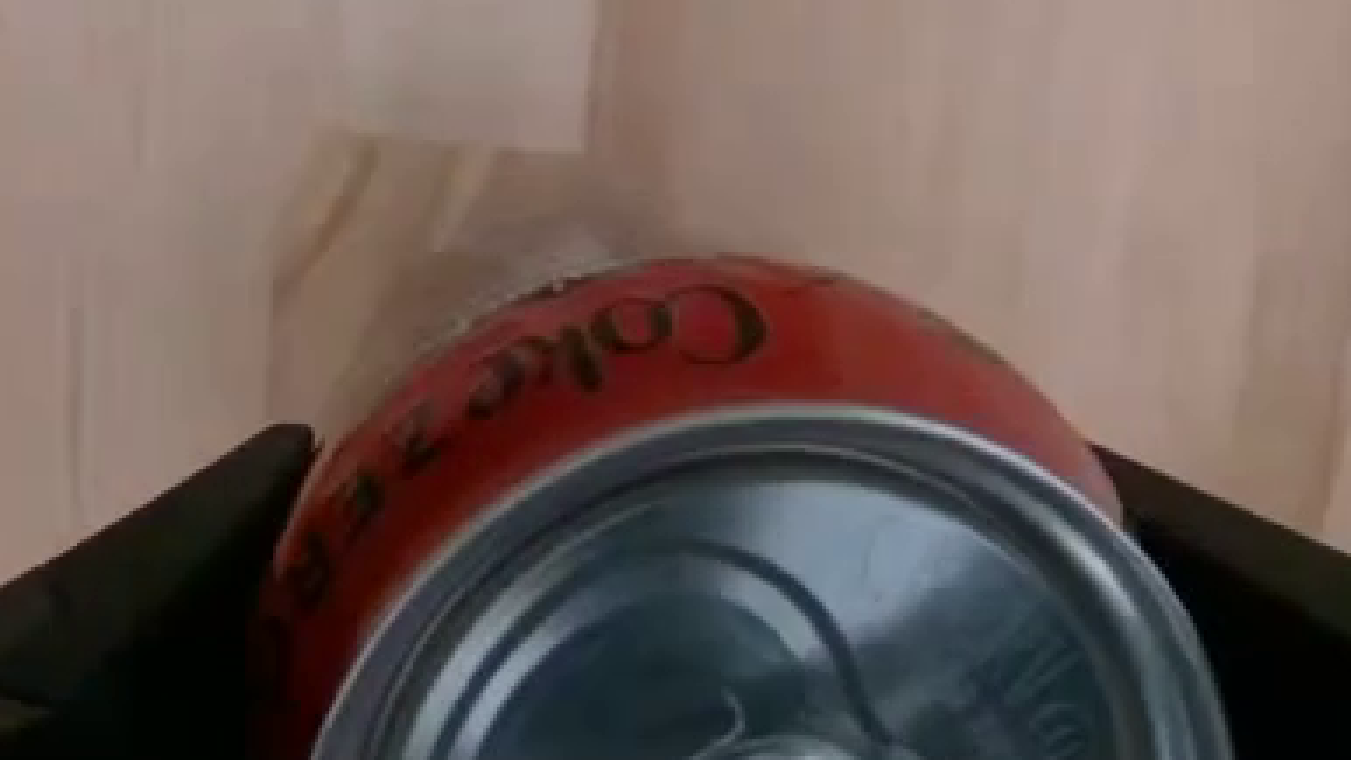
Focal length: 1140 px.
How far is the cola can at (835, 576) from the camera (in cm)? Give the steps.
Real size ≈ 5.8 cm
Opposite edges: (271, 576), (1156, 576)
Size in the image = 1156 − 271 = 885 px
Depth = focal length × real size / size in the image = 1140 × 5.8 / 885 = 7.5 cm
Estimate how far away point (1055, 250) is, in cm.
19.1
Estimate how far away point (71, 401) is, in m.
0.177
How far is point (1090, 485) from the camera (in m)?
0.073
